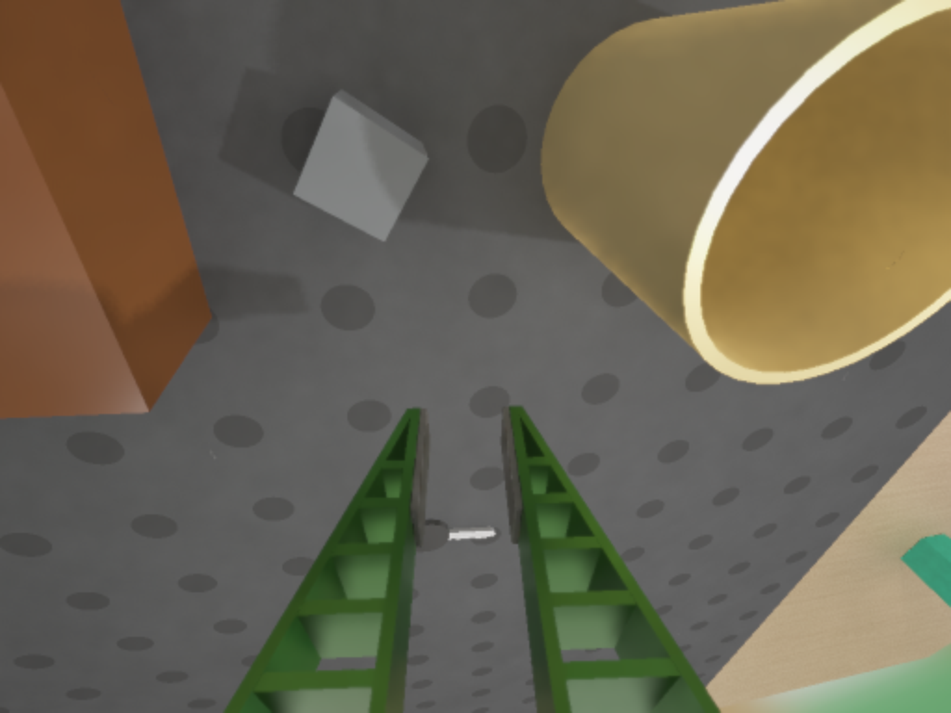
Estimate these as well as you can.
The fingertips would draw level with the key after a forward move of 58 millimeters.
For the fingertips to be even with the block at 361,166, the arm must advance 38 millimeters.
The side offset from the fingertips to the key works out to 14 millimeters left.
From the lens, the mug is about 121 millimeters away.
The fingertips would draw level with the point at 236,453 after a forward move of 51 millimeters.
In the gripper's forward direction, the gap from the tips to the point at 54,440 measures 42 millimeters.
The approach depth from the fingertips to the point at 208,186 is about 57 millimeters.
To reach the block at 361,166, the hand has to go left.
